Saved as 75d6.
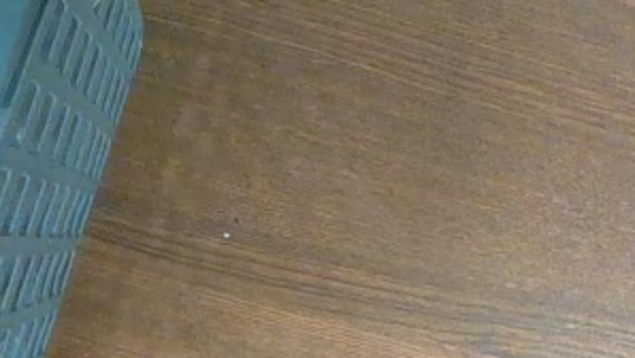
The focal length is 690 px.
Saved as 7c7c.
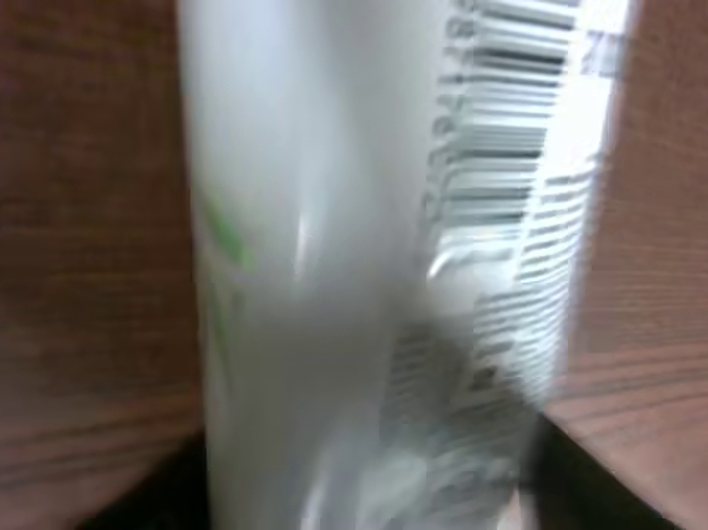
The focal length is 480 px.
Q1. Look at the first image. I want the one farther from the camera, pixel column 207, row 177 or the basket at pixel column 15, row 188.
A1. Pixel column 207, row 177.

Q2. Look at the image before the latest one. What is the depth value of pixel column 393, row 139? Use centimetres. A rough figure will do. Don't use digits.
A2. Fifty centimetres.

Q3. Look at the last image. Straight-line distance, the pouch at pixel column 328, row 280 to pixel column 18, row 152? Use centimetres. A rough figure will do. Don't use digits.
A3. Five centimetres.

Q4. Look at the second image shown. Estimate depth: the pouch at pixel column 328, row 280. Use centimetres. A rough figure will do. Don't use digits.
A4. Eight centimetres.

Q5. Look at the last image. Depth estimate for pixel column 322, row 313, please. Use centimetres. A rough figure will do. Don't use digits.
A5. Eight centimetres.

